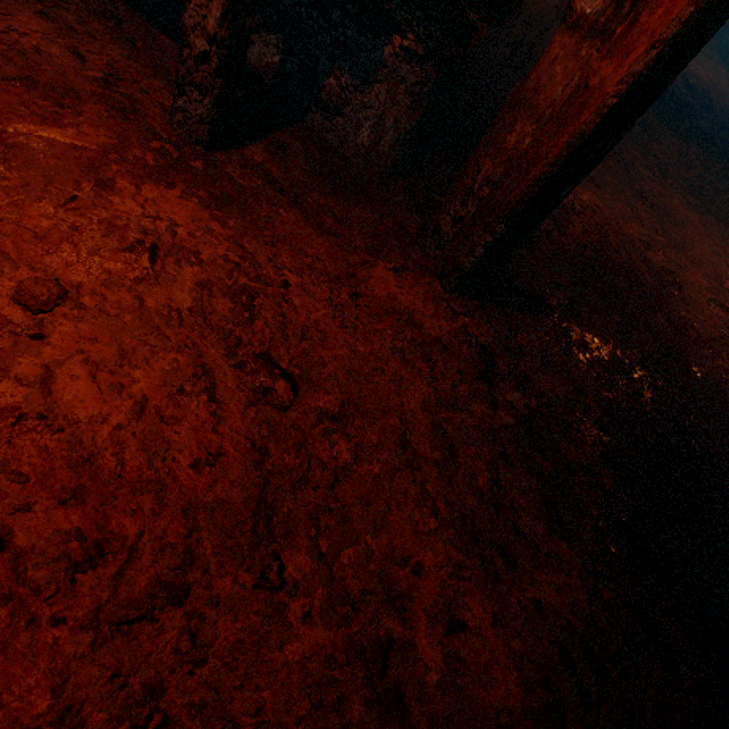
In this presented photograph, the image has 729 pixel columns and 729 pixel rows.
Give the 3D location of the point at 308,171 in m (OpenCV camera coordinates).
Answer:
(-0.34, -1.17, 3.18)

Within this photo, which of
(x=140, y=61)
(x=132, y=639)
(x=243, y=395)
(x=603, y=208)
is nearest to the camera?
(x=132, y=639)

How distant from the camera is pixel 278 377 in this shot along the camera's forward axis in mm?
2287

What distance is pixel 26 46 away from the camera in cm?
249

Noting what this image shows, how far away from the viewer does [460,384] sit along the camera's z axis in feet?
8.79

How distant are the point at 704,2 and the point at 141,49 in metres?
2.79

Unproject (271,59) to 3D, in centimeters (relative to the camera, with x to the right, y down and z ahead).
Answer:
(-59, -196, 339)

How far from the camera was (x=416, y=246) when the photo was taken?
9.94 ft

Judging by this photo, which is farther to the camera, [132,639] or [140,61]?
[140,61]

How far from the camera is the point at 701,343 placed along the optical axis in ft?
13.4

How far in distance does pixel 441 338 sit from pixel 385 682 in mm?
1654

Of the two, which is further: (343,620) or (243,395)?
(243,395)

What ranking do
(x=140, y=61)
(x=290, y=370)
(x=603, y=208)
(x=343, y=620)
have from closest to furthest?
1. (x=343, y=620)
2. (x=290, y=370)
3. (x=140, y=61)
4. (x=603, y=208)

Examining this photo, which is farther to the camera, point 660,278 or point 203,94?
point 660,278

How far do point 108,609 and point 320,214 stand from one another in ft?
7.36

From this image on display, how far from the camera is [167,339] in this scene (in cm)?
206

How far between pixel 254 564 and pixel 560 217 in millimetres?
3413

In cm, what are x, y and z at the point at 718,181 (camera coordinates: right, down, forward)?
(466, -239, 663)

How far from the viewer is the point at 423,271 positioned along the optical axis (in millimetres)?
2916

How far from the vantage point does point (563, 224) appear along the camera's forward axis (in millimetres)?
3922

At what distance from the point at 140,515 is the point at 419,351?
60.4 inches

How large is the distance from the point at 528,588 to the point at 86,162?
261 centimetres

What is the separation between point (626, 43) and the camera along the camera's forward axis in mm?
1912
